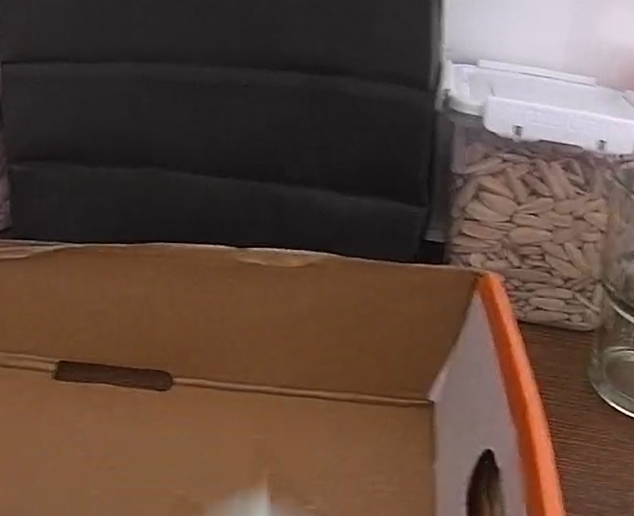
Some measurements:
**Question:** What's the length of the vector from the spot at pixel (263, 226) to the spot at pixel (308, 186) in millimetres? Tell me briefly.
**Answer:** Around 35 millimetres.

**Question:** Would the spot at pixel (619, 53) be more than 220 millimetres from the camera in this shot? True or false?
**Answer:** True

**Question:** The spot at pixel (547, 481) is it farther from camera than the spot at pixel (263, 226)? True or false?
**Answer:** False

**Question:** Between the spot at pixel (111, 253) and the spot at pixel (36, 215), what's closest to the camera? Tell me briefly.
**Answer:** The spot at pixel (111, 253), it seems.

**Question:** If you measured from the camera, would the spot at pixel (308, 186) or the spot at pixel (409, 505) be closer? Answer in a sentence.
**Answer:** The closer one is the spot at pixel (409, 505).

